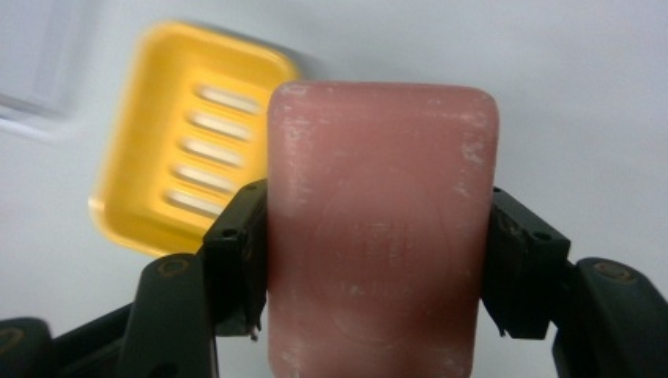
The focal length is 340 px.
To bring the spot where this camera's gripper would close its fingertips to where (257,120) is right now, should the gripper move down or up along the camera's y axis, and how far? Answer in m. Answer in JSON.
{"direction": "up", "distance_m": 0.049}

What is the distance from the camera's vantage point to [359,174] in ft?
0.221

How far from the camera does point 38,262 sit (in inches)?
9.23

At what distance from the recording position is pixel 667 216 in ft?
0.704

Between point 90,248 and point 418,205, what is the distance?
24.9 cm

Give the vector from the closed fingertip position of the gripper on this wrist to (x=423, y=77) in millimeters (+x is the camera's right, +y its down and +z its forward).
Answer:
(48, -77, 105)

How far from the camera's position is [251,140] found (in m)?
0.212

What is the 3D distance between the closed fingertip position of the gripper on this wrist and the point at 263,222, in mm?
44

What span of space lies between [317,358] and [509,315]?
0.133ft

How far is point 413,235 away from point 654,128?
238 mm

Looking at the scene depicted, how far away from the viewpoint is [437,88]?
0.068 metres

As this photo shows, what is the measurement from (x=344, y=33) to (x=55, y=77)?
0.195m

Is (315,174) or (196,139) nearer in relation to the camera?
(315,174)

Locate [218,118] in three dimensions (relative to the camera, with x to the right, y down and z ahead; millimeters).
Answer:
(-72, -43, 213)

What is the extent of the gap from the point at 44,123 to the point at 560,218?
34.6 cm

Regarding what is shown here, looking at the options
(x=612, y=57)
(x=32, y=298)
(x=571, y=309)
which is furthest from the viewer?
(x=32, y=298)

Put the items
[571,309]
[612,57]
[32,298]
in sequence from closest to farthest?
[571,309]
[612,57]
[32,298]

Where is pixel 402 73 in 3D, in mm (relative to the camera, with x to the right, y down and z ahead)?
(44, -73, 218)

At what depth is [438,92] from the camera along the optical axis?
67mm

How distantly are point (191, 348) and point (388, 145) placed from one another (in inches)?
1.86

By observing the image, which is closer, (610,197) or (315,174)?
(315,174)

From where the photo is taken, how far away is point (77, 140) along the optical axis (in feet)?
0.753

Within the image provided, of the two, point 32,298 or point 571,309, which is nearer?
point 571,309

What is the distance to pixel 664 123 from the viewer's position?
0.212m

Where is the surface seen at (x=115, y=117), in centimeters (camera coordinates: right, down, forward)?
(-14.6, -4.8, 22.7)

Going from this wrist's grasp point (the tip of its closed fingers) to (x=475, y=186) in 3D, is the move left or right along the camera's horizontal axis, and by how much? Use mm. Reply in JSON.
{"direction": "right", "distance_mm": 19}

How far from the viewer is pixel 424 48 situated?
0.710 ft
